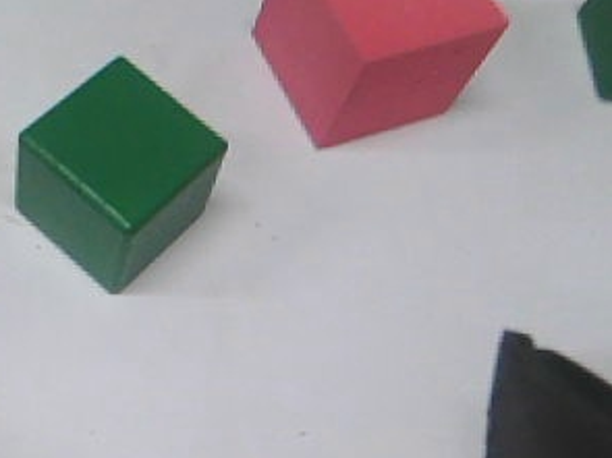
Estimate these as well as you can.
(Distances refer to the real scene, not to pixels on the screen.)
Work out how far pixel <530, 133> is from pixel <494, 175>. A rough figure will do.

About 1 inch apart.

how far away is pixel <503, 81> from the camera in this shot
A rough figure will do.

It's 16 inches away.

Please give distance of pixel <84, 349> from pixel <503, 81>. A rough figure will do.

Approximately 8 inches.

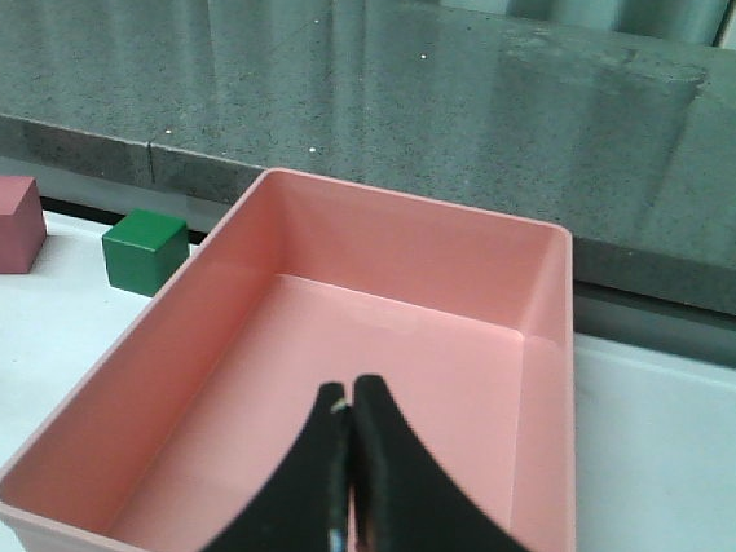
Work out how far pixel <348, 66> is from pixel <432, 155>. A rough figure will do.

About 9 inches apart.

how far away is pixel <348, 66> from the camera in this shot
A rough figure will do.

It's 29 inches away.

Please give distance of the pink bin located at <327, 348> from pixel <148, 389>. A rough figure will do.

Approximately 6 inches.

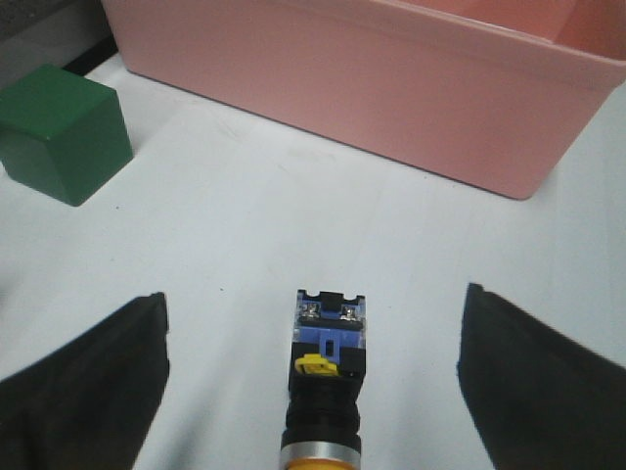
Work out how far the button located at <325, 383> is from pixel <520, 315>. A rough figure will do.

About 4 inches apart.

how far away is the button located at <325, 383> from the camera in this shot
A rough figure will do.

It's 7 inches away.

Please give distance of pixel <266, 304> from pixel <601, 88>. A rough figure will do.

Approximately 7 inches.

